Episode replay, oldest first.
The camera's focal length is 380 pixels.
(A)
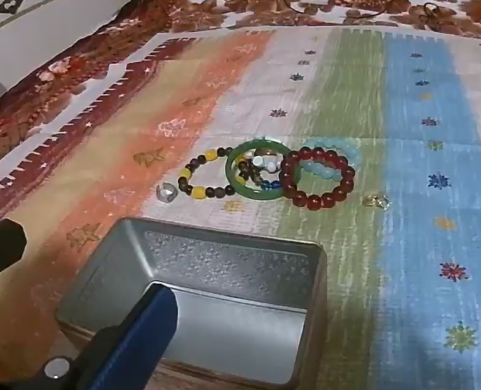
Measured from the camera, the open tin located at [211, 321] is 262 millimeters away.
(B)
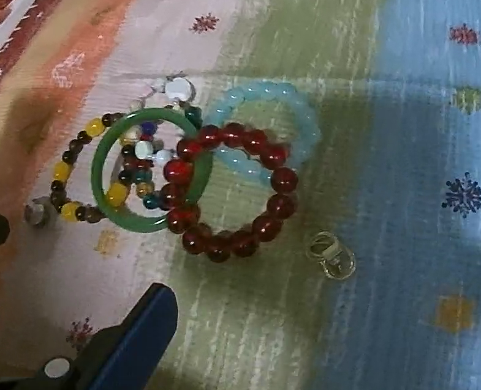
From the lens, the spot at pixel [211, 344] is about 177 millimeters away.
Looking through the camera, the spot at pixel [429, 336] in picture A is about 212 millimeters away.
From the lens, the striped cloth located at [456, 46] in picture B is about 194 millimeters away.
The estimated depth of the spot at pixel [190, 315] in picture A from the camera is 268 millimeters.
